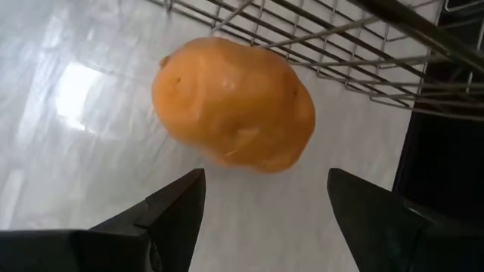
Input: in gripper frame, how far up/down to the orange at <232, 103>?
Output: 1.3 inches up.
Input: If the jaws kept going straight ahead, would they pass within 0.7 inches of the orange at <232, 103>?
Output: No.
